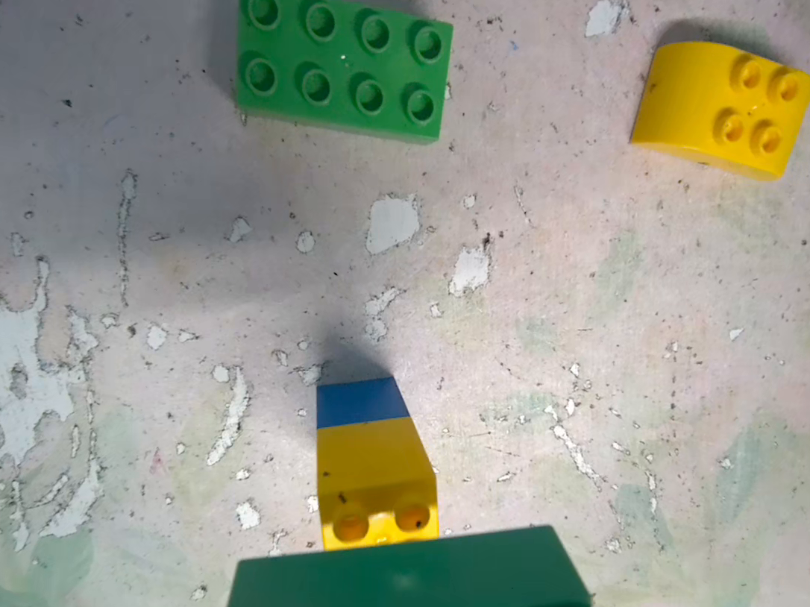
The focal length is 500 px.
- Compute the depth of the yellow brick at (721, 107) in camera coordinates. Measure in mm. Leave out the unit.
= 174
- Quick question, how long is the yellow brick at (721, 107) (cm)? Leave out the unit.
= 5.8
